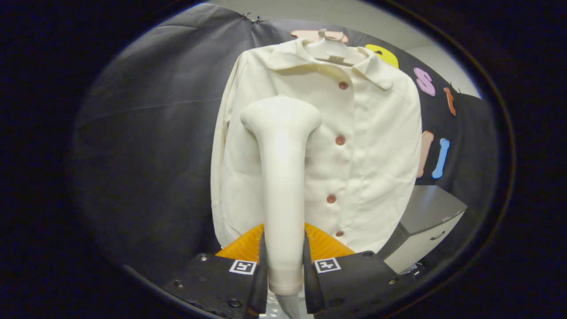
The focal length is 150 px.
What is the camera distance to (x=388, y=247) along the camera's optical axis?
22.6cm

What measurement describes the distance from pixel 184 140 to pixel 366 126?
16.01 inches

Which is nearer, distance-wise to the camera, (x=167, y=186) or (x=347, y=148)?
(x=347, y=148)

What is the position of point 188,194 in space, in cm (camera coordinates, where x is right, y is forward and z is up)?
(-27.4, 32.9, -9.4)

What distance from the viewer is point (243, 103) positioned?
0.688 feet

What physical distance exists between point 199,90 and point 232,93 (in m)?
0.20

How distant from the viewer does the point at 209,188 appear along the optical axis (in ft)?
1.25

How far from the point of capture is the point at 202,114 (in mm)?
334

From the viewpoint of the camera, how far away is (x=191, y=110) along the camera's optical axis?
303 millimetres

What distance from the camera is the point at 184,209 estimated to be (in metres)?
0.32

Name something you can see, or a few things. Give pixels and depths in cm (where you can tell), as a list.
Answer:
- grey-topped white cabinet [431,221]
- white hanger [330,44]
- cream buttoned jacket [372,150]: 19.8 cm
- cream garment steamer [281,177]

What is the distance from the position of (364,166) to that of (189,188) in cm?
41.6

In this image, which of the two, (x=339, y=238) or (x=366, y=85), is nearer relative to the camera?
(x=366, y=85)

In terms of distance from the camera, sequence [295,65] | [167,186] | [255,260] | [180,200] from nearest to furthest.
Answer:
[255,260], [295,65], [167,186], [180,200]

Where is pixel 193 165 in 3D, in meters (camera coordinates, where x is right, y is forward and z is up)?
(-0.257, 0.337, -0.001)

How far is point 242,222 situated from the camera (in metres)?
0.24

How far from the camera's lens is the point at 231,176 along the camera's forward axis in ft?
0.76

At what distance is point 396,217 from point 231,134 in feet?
1.15
